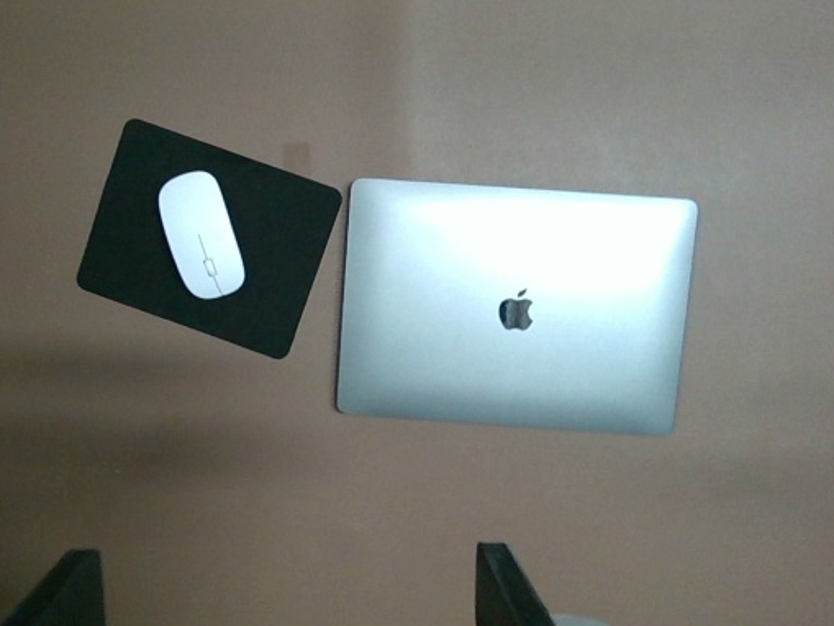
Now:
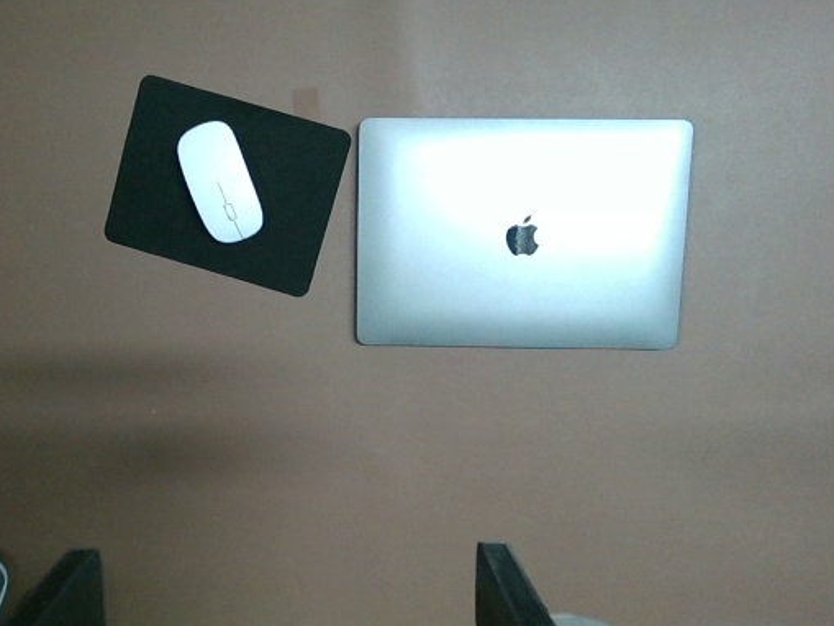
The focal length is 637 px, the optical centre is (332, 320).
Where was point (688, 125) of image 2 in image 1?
[693, 204]
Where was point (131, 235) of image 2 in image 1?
[105, 283]
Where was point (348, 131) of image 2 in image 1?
[339, 190]
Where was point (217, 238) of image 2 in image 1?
[194, 293]
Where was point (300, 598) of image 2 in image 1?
out of view
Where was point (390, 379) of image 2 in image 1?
[370, 451]
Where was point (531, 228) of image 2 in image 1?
[526, 302]
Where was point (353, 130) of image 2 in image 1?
[344, 189]
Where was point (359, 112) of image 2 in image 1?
[352, 171]
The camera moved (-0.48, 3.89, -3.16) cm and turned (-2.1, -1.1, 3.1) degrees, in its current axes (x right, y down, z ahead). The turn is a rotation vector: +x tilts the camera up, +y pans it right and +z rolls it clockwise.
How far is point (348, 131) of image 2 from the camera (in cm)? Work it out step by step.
Same point in image 1: (339, 190)
Lens distortion: small
With the camera's turn undone = (339, 190) rotated by (2.1, 1.1, -3.1) degrees = (344, 165)
Disparity in y = 165 - 131 = 34 px
Pixels from centre = 165 - 320 = -155 px
Depth = (focal length × move down - pixels from centre × move ahead) / disparity = (637 × 3.89 - (-155) × (-3.16)) / 34 = (2477.93 - 489.8) / 34 = 1988.13 / 34 = 58.5 cm
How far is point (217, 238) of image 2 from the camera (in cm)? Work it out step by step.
Same point in image 1: (194, 293)
Lens distortion: small
With the camera's turn undone = (194, 293) rotated by (2.1, 1.1, -3.1) degrees = (205, 277)
Disparity in y = 277 - 238 = 39 px
Pixels from centre = 277 - 320 = -43 px
Depth = (focal length × move down - pixels from centre × move ahead) / disparity = (637 × 3.89 - (-43) × (-3.16)) / 39 = (2477.93 - 135.88) / 39 = 2342.05 / 39 = 60.1 cm
